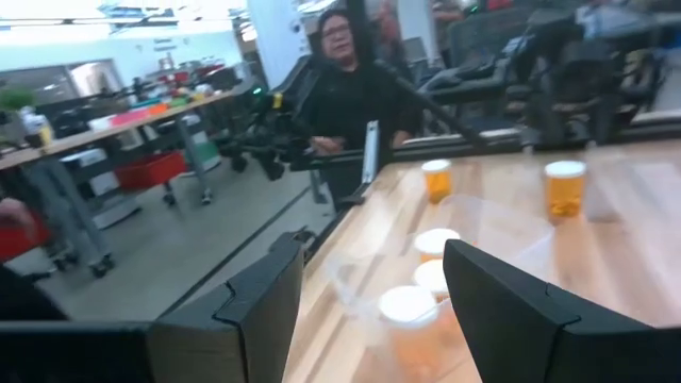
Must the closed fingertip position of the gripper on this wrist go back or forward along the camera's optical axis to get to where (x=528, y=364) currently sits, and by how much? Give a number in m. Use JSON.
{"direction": "back", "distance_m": 0.043}

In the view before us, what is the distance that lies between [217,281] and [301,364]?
184.8 centimetres

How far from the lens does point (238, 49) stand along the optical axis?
180.47 inches

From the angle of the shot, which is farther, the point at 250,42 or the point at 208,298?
the point at 250,42

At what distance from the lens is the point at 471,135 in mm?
753

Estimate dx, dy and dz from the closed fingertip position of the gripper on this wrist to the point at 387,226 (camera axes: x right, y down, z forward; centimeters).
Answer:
(6.4, 3.2, 45.7)

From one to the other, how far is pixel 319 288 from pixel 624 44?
116.4 cm

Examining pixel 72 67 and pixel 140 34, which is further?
pixel 140 34

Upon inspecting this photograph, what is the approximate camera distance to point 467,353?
0.31 meters

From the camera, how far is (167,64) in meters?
4.06

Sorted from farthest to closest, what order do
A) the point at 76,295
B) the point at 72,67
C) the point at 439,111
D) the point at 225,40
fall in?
the point at 225,40 > the point at 72,67 > the point at 76,295 > the point at 439,111

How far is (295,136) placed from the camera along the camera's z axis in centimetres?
92.4

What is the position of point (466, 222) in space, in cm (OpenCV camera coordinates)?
(18.6, 4.2, 51.8)

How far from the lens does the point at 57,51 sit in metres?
3.49

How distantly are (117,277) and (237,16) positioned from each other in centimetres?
361.0

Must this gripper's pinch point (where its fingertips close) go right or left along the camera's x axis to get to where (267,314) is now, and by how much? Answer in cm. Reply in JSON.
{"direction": "left", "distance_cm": 2.6}

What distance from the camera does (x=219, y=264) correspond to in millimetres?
2201

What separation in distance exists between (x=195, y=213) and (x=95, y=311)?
128.7 cm

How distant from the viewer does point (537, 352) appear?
6.3 cm

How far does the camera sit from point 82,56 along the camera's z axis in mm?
3613

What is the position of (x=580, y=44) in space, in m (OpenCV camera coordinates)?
(0.345, -0.219, 0.496)

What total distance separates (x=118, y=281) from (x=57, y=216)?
718mm

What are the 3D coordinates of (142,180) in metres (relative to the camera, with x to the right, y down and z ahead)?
(-1.786, -0.131, 3.066)

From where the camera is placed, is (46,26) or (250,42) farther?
(250,42)

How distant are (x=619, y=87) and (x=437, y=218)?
0.32 m

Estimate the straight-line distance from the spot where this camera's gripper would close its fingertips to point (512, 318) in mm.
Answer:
46

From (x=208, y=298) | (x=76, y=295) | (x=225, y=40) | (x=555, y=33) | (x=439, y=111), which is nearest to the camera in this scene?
(x=208, y=298)
